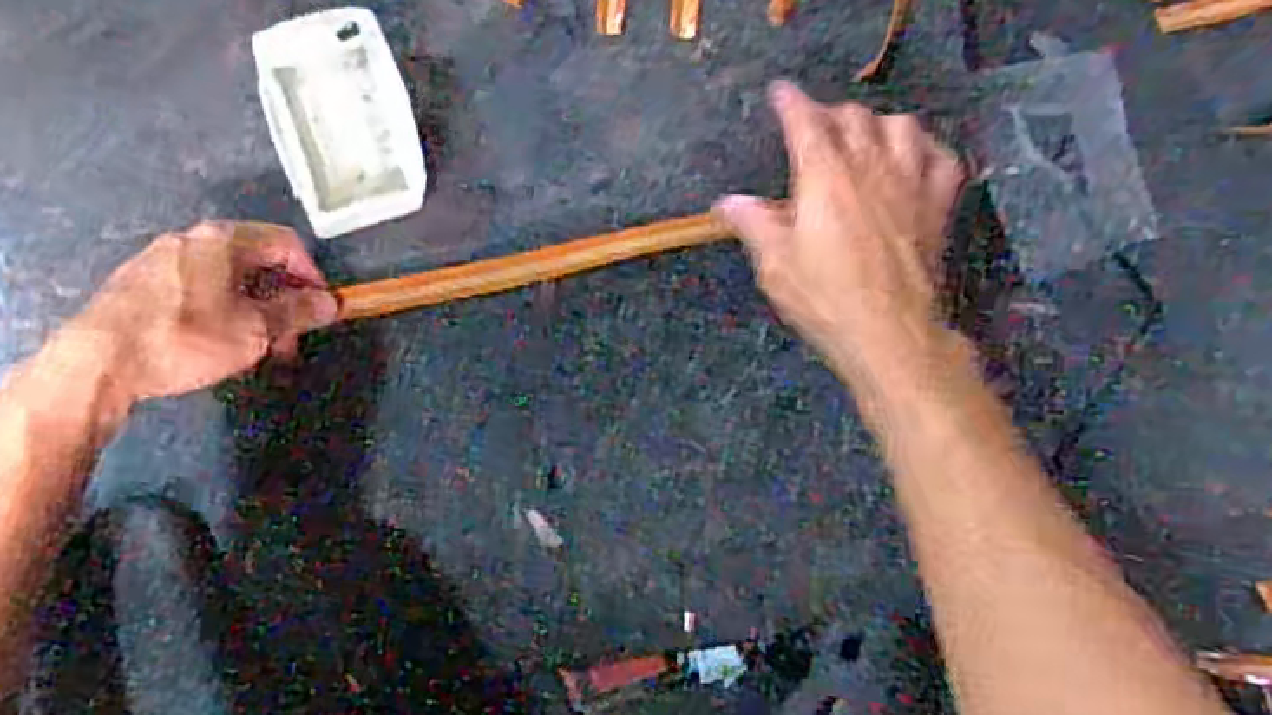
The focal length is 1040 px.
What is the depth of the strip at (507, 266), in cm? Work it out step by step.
Endpoints: (337, 308), (727, 226)
Physical size ≈ 21.2 cm
Size in the image = sqrt((727 - 337)^2 + (308 - 226)^2) = 399 px
Distance from the camera = focal length * physical size / size in the image = 1040 * 21.2 / 399 = 55.3 cm
